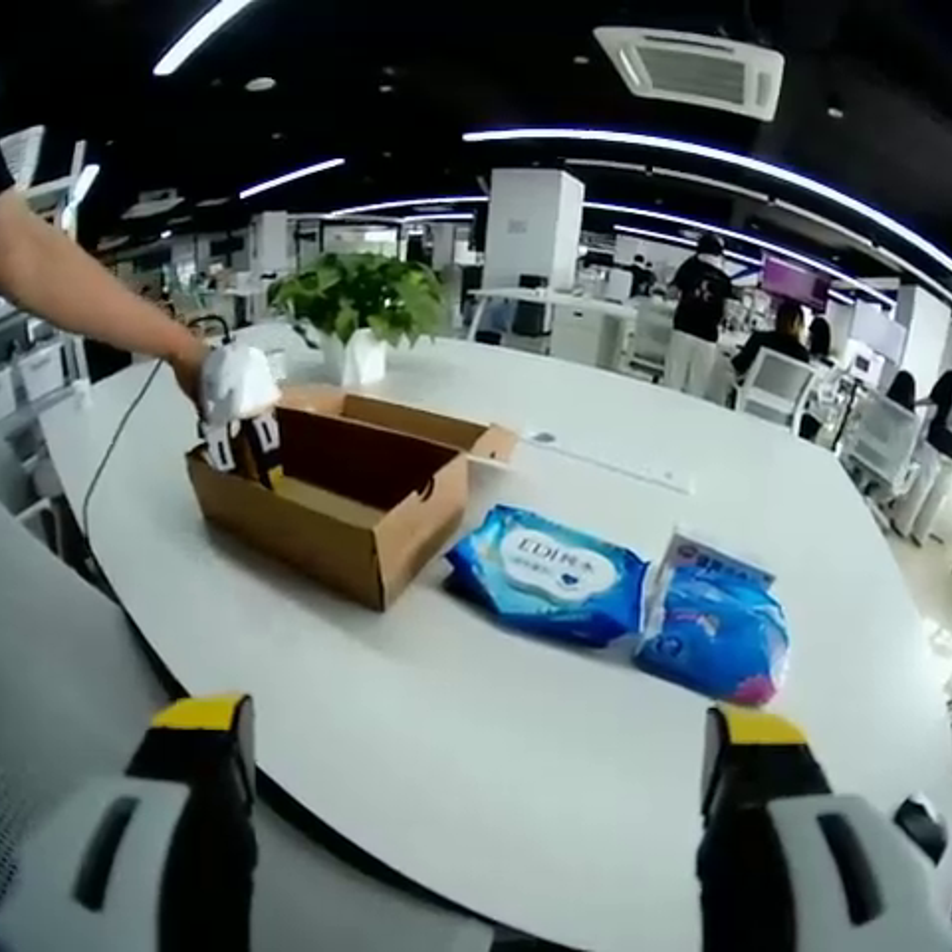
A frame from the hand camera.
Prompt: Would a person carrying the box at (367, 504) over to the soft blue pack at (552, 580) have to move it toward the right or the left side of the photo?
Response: right

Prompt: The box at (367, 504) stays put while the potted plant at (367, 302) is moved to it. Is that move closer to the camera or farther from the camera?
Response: closer

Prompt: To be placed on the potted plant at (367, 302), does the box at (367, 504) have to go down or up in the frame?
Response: up

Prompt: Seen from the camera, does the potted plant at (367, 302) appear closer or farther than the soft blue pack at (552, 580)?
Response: farther

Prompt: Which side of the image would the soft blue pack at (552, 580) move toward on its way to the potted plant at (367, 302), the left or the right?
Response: left

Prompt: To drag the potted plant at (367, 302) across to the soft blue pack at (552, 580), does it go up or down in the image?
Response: down

